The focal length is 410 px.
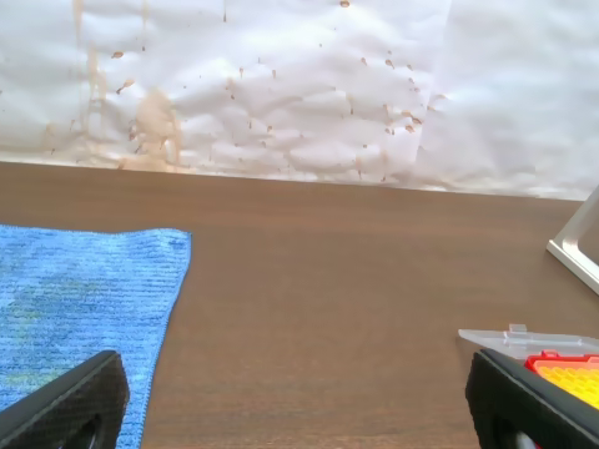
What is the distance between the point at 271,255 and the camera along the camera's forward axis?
17.43 inches

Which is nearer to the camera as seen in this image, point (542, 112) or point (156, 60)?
point (156, 60)

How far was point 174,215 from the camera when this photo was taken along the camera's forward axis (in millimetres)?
489

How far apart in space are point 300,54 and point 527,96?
34.5cm

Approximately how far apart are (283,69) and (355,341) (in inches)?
14.94

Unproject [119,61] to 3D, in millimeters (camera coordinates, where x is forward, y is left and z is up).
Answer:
(526, 239, 216)

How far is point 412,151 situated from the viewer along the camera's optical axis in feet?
2.055

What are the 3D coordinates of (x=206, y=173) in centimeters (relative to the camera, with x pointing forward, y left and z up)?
(60.7, 14.1, 7.6)

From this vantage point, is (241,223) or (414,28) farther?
(414,28)

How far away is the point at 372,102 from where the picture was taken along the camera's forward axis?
0.585m

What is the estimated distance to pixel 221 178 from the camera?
1.949ft

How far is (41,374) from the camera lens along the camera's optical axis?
0.274 meters

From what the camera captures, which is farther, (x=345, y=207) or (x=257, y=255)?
(x=345, y=207)

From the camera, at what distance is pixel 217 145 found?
0.590 m

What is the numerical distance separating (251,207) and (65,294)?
24.8 centimetres

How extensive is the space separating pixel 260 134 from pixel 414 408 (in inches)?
16.54

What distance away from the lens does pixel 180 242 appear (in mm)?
425

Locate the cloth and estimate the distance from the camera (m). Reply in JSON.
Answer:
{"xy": [9, 311], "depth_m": 0.320}
